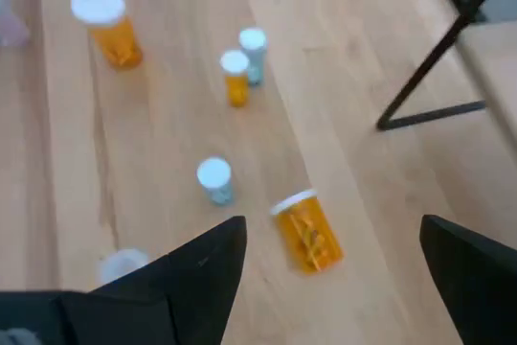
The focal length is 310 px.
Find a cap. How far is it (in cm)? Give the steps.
Position in the image: (254, 41)
Opposite edges: (239, 39), (265, 39)
Apparent size = 265 - 239 = 26 px
Actual size ≈ 2.5 cm
Distance from the camera = focal length · actual size / apparent size = 310 · 2.5 / 26 = 29.8 cm
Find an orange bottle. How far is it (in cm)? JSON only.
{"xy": [101, 13], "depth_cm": 28.1}
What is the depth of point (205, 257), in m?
0.073
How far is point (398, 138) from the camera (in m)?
0.361
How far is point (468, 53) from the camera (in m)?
0.223
